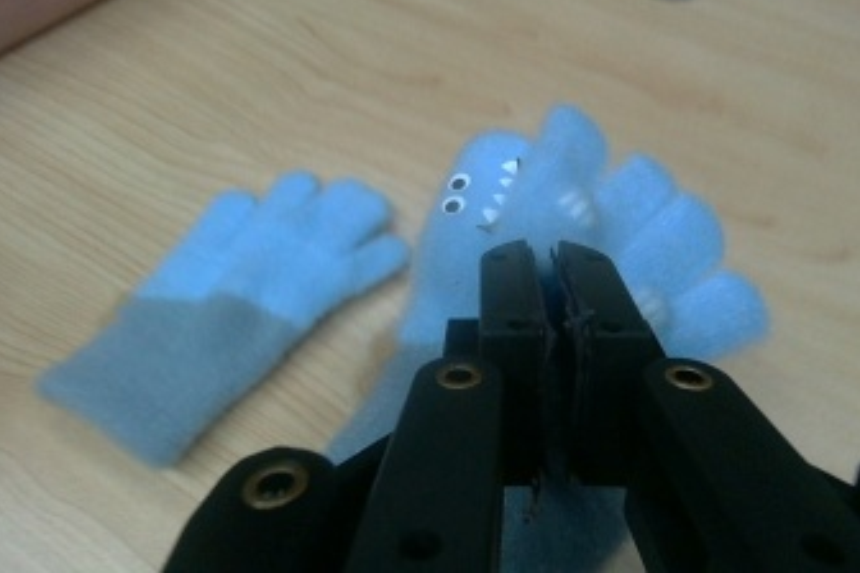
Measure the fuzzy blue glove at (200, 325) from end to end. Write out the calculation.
Actual span ≈ 12.7 cm
Edges: (90, 421), (363, 185)
Apparent span = √((363 - 90)² + (421 - 185)²) = 361 px
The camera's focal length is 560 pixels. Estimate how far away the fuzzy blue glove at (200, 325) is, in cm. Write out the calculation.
Distance = focal length × actual span / apparent span = 560 × 12.7 / 361 = 19.7 cm
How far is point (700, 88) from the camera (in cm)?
29.6
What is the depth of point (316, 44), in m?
0.305
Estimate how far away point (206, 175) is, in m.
0.252
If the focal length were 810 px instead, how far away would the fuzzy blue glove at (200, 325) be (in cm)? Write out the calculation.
Distance = focal length × actual span / apparent span = 810 × 12.7 / 361 = 28.5 cm
